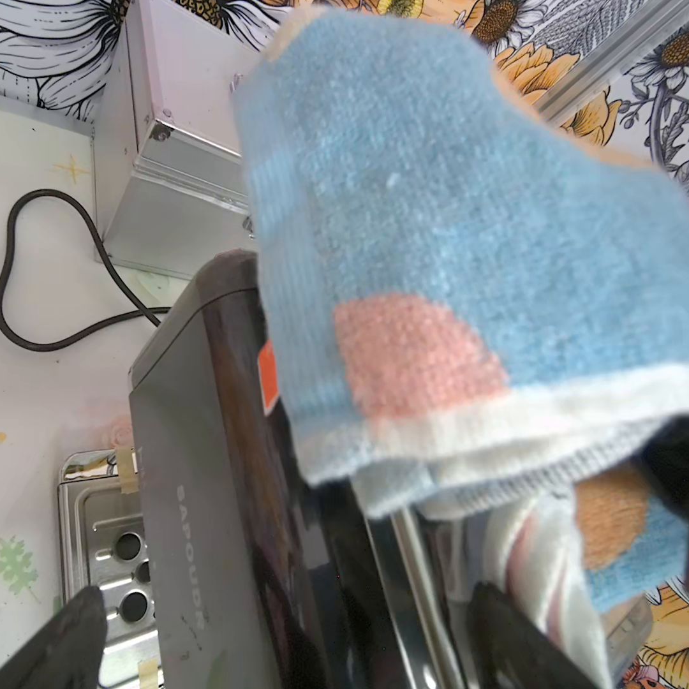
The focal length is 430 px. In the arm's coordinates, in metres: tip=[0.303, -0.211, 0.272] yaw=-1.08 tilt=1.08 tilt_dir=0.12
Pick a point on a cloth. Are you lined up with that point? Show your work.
Cloth: at (489, 355)
Spot straight below the gripper: (265, 612)
Gap right in the image ≈ 0.005 m
Gap up in the image ≈ 0.037 m
Image right, in the arm's axes = (cos(yaw), sin(yaw)) = (cos(-1.08), sin(-1.08)) = (0.471, -0.882)
Image up, in the arm's axes = (-sin(yaw), cos(yaw)) = (0.882, 0.471)
Move = gap right * image right + gap up * image up = 0.005 * (0.471, -0.882) + 0.037 * (0.882, 0.471) = (0.035, 0.013) m
Target = tip + move = (0.303, -0.211) + (0.035, 0.013) = (0.338, -0.198) m
Distance to move = sqrt(0.035^2 + 0.013^2) = 0.037 m
Lined up (within 0.02 m)? 0.037 >= 0.02, so no
